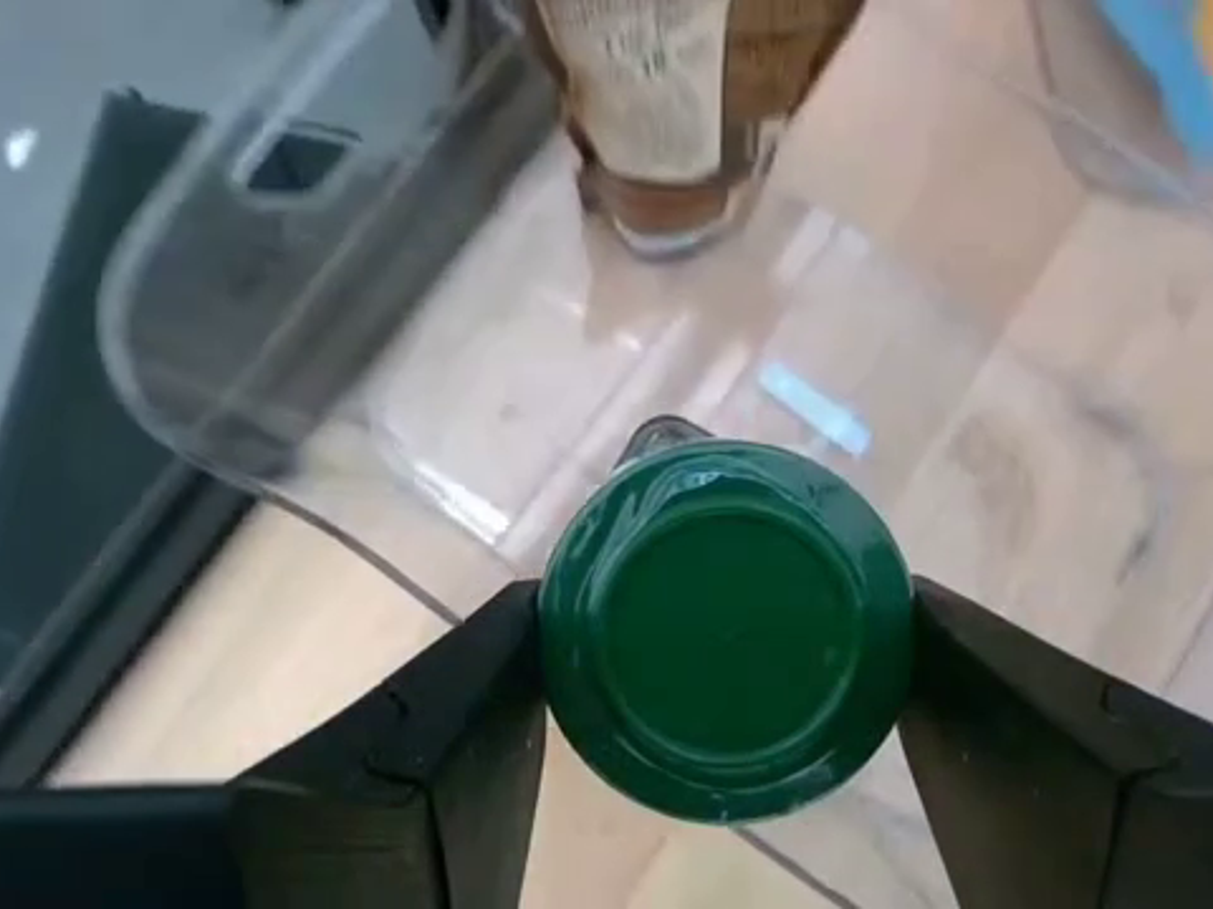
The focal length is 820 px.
### What's farther from the viewpoint: the brown labelled jar or the round green lid?
brown labelled jar

### i wonder if the round green lid is wider than 4 inches
no

